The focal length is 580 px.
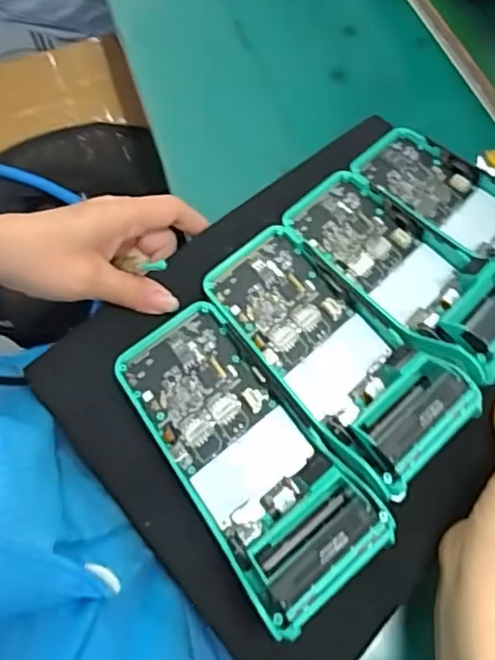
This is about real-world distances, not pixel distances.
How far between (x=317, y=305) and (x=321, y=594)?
0.163 m

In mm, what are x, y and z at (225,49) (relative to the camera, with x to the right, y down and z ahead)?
(-22, -278, 529)

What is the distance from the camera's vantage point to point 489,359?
0.333 m

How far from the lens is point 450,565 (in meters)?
0.338

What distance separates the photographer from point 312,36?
1.706 feet

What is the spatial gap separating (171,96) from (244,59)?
3.18 inches

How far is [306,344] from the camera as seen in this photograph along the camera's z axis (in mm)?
388

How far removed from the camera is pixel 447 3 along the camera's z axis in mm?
582

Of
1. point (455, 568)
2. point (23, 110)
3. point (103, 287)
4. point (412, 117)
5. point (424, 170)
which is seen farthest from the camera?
point (23, 110)

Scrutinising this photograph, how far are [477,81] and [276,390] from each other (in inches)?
14.09

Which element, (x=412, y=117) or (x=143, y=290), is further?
(x=412, y=117)

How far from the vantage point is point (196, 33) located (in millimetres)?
534

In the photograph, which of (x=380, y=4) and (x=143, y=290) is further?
(x=380, y=4)

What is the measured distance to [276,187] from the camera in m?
0.434

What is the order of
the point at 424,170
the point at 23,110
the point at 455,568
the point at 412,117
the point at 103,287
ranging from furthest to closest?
the point at 23,110 → the point at 412,117 → the point at 424,170 → the point at 103,287 → the point at 455,568

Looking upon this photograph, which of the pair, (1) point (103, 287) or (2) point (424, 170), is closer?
(1) point (103, 287)

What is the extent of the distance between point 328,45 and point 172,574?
44.9 cm

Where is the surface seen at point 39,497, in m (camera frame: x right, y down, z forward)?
(-0.094, 0.071, 0.295)

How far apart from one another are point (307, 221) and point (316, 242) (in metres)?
0.017

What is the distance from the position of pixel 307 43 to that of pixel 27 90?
362 mm

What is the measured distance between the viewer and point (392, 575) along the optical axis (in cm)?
37.1

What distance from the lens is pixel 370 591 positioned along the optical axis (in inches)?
14.64

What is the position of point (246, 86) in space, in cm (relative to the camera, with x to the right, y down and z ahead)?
(-0.1, -23.7, 52.6)
